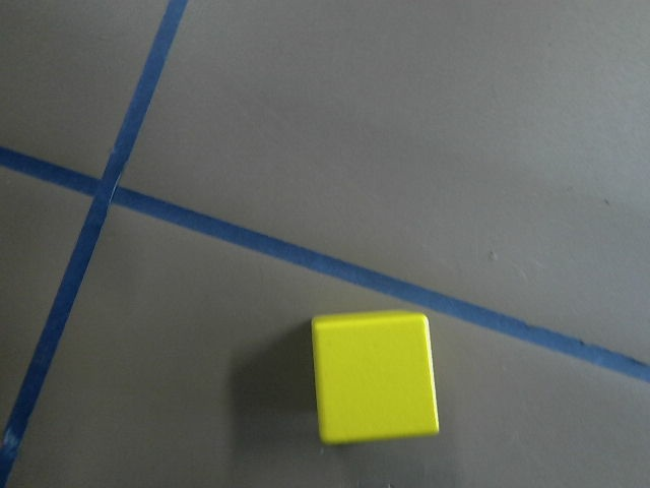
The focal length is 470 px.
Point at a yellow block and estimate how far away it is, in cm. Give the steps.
Location: (376, 390)
Endpoints: (369, 313), (379, 438)
Size in the image = sqrt((379 - 369)**2 + (438 - 313)**2) = 125 px
Actual size ~ 5.1 cm
Depth = focal length * actual size / size in the image = 470 * 5.1 / 125 = 19.2 cm
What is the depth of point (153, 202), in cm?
24.9
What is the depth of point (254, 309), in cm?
24.5
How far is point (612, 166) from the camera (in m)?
0.26
